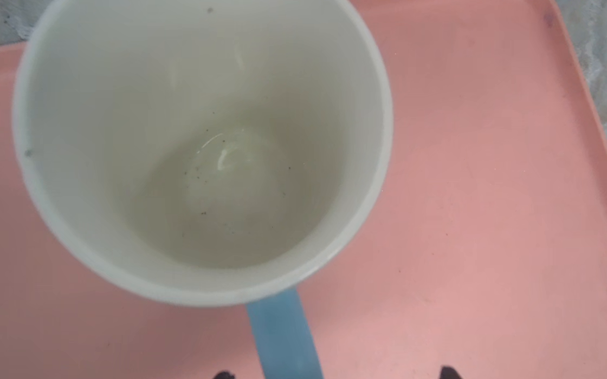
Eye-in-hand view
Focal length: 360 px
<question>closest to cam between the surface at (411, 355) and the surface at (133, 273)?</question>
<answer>surface at (133, 273)</answer>
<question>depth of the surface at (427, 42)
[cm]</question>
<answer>20.6</answer>
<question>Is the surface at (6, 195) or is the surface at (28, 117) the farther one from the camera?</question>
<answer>surface at (6, 195)</answer>
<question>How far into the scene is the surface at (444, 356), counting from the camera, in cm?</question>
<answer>18.3</answer>
